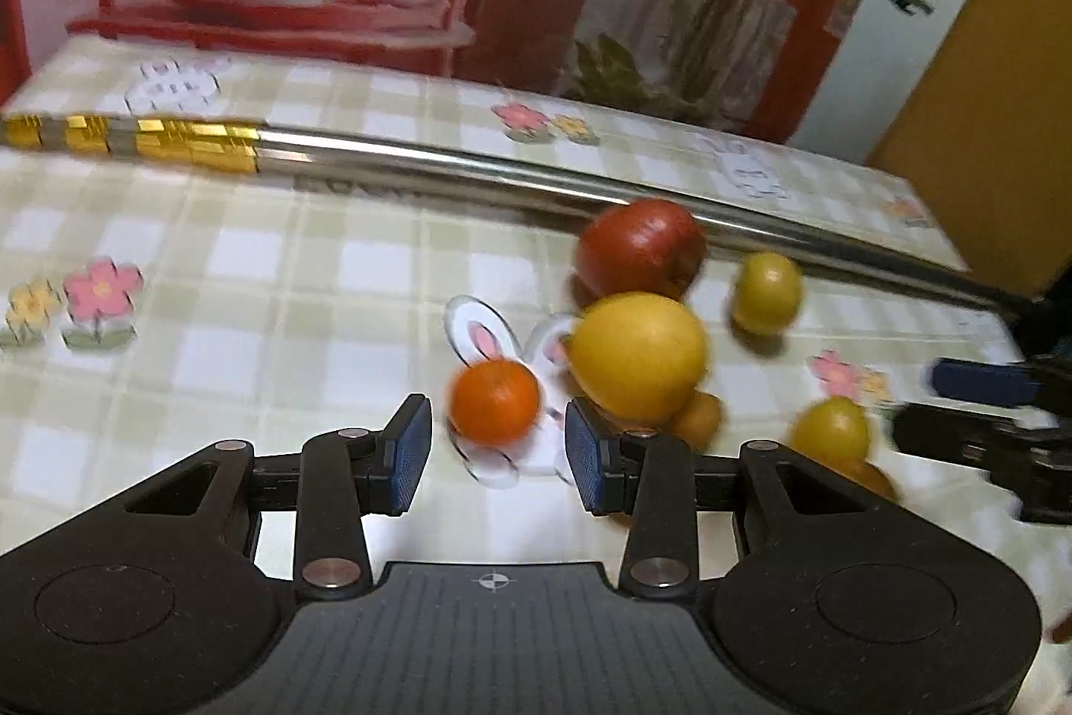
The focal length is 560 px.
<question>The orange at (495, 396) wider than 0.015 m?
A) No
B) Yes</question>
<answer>B) Yes</answer>
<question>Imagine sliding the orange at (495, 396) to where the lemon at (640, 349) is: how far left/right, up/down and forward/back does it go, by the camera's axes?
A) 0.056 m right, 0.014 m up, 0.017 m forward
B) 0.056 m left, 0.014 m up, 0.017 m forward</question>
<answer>A) 0.056 m right, 0.014 m up, 0.017 m forward</answer>
